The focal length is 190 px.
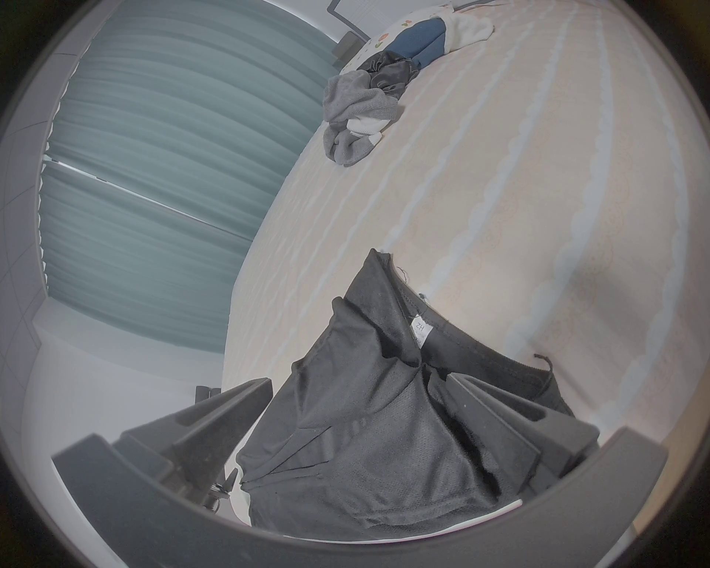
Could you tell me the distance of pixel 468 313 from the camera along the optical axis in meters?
0.12

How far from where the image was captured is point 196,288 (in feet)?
4.98

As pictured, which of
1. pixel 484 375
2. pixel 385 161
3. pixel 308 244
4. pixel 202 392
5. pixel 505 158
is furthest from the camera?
pixel 202 392

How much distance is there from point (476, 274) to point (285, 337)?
317 mm

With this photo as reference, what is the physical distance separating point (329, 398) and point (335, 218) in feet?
0.89

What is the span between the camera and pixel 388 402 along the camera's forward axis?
134mm

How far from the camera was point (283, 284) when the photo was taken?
0.42 m

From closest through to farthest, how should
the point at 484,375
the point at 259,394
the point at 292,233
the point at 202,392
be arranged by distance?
the point at 259,394 → the point at 484,375 → the point at 292,233 → the point at 202,392

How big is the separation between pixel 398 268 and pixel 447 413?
0.13m

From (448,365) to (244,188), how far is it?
1629 mm

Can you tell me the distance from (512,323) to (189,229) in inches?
73.53

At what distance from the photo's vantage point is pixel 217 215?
125.5cm

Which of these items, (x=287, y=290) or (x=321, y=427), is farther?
(x=287, y=290)

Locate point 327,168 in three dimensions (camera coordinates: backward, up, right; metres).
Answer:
(-0.455, 0.307, -0.073)

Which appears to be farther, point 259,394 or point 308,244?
point 308,244

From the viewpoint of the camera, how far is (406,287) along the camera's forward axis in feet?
0.56

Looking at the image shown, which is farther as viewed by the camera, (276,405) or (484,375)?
(276,405)

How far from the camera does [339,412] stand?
16.0 centimetres

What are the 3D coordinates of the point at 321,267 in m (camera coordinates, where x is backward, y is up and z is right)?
(-0.306, 0.029, -0.053)

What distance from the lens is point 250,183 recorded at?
4.037 feet

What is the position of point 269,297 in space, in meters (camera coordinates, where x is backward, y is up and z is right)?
(-0.473, -0.031, -0.220)

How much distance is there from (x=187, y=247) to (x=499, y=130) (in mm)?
1935

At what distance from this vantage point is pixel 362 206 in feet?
0.88
